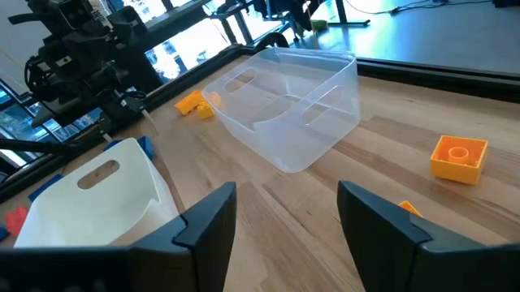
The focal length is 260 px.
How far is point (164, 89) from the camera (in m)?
0.717
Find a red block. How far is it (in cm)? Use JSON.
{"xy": [15, 217], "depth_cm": 45.3}
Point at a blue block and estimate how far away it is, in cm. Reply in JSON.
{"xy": [4, 234], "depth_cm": 46.2}
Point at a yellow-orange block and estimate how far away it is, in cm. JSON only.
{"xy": [457, 158], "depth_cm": 20.8}
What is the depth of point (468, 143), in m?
0.213
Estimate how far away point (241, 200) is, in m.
0.299
